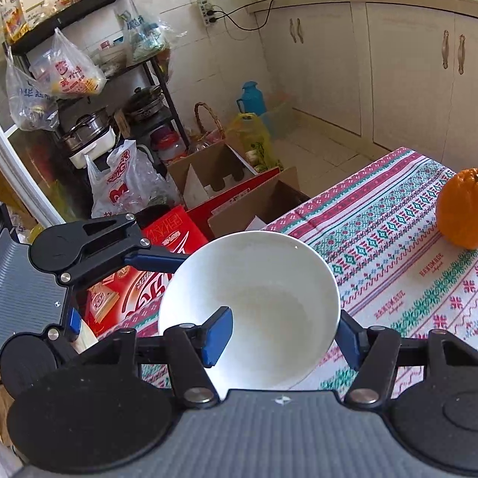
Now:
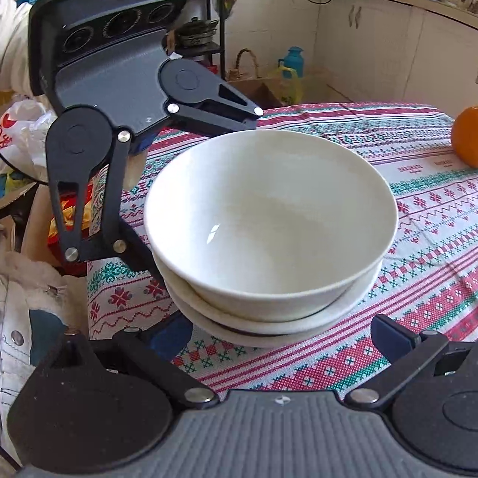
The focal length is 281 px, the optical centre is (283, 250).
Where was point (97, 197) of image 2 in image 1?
hidden
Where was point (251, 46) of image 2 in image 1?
[203, 96]
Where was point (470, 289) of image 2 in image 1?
hidden
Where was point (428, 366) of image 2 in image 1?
on the gripper
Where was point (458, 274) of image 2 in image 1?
hidden
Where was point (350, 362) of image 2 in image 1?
out of view
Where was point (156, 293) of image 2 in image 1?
out of view
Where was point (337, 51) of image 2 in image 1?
[291, 71]
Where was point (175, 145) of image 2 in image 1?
hidden
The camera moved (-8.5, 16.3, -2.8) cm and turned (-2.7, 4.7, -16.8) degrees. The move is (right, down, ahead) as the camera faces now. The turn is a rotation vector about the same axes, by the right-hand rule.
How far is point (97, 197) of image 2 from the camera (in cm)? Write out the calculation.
Same point in image 1: hidden, so can't triangulate
Estimated depth ~ 23.3 cm
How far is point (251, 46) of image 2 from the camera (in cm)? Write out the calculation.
Same point in image 1: (203, 96)
Lens distortion: too large to triangulate
Estimated depth ~ 138.1 cm
